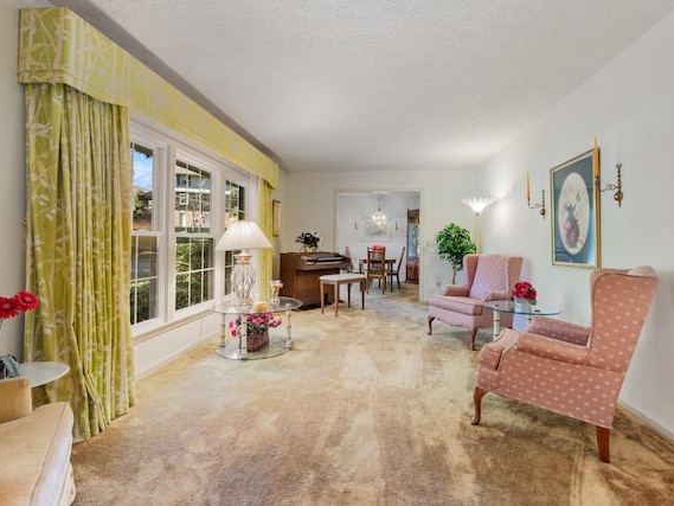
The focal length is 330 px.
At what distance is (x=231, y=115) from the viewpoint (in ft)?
11.7

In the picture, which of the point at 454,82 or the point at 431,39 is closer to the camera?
the point at 431,39

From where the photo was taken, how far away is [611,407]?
1.66 m

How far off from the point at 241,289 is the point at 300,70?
6.59ft

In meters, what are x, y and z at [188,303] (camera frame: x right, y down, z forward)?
(-1.57, 0.54, 3.55)

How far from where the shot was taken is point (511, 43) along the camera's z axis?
2234 millimetres

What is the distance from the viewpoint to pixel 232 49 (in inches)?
92.0

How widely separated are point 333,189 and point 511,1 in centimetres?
461

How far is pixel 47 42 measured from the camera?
5.58ft

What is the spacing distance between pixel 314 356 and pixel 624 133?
2993mm

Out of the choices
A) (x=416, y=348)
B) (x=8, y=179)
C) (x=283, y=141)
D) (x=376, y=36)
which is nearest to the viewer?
(x=8, y=179)

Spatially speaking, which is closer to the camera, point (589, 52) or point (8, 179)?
point (8, 179)

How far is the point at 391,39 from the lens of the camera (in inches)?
86.9

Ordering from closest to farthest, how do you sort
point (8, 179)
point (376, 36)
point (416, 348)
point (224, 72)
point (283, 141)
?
point (8, 179), point (376, 36), point (224, 72), point (416, 348), point (283, 141)

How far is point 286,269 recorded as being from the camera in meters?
5.45

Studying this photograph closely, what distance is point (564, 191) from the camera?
302cm

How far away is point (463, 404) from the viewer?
226cm

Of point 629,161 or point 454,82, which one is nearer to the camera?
point 629,161

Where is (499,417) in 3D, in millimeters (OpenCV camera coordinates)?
(1018, 1033, 2090)

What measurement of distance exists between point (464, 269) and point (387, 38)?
2.93m

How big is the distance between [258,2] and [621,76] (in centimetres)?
249

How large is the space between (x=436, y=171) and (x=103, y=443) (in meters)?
5.83

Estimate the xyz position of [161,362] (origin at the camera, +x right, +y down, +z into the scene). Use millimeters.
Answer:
(-1525, 950, 2916)
